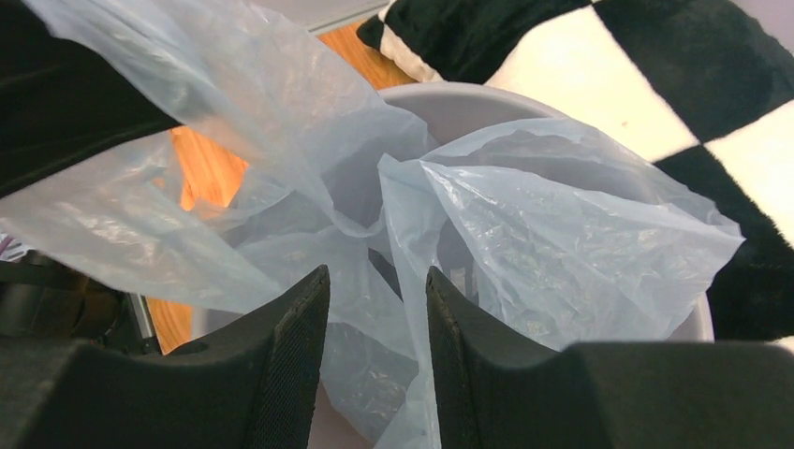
camera-to-crinkled bag seen at (571, 238) distance	14.1 cm
forward distance from fingertips along the gripper's pointing direction to the black-and-white checkered pillow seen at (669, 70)	21.6 cm
left or right from the jaws to the black-and-white checkered pillow	Right
